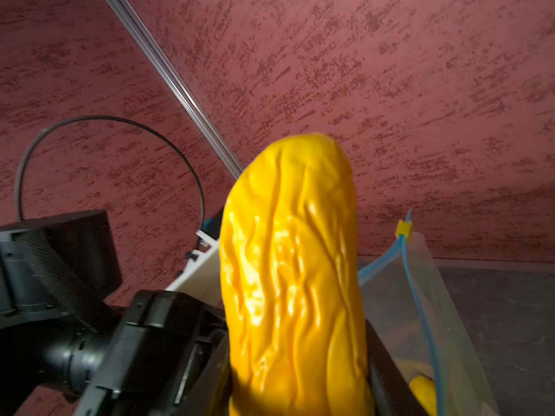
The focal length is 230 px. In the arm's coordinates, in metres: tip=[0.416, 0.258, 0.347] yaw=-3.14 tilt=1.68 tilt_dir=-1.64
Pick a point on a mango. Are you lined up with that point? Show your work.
Mango: at (290, 270)
Going straight down, the gripper lands at: (303, 336)
Gap right in the image ~ 0.018 m, after correcting for the viewing angle (in raw pixels, the point is left of the landing spot)
Gap up in the image ~ -0.014 m, after correcting for the viewing angle (in raw pixels, the point is above the landing spot)
Image right, in the arm's axes = (cos(yaw), sin(yaw)) = (cos(-3.14), sin(-3.14)) = (-1.000, -0.002)
Image up, in the arm's axes = (-sin(yaw), cos(yaw)) = (0.002, -1.000)
Move = gap right * image right + gap up * image up = 0.018 * (-1.000, -0.002) + (-0.014) * (0.002, -1.000) = (-0.018, 0.014) m
New position = tip + move = (0.416, 0.258) + (-0.018, 0.014) = (0.398, 0.272) m
Length of the move = sqrt((-0.018)**2 + 0.014**2) = 0.023 m
Lined up (within 0.02 m)? 0.023 >= 0.02, so no
